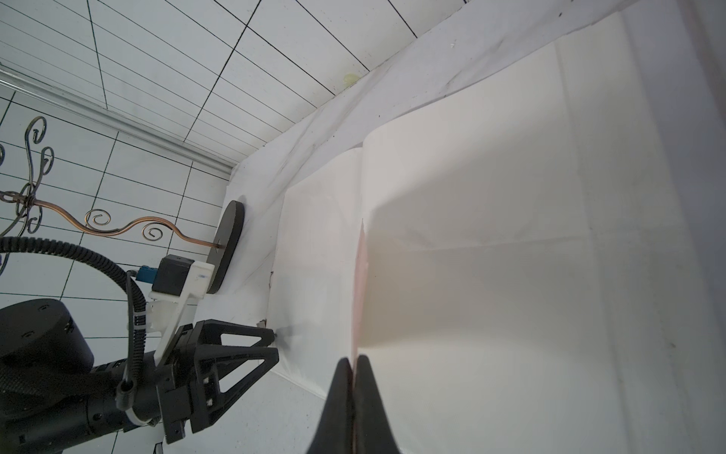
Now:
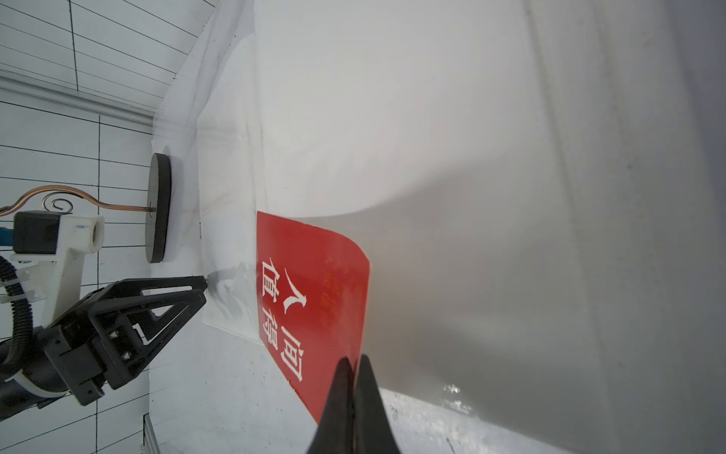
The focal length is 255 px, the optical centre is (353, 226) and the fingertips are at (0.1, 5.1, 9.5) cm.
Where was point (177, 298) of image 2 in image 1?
[258, 353]
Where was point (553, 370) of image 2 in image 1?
out of view
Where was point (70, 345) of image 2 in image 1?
[175, 385]
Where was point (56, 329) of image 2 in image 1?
[169, 368]
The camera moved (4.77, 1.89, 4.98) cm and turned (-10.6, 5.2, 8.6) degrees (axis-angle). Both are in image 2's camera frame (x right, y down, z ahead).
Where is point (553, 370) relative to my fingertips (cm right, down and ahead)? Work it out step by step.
Match in image 1: out of view, so can't triangulate
Estimated depth ~ 8.0 cm
Right of the camera ~ 6.4 cm
Down from the camera ~ 4.2 cm
Offset = (right, down, depth) - fingertips = (6.4, 4.2, 8.0) - (0.1, 5.1, 9.5) = (6.3, -0.9, -1.5) cm
Between the fingers? no
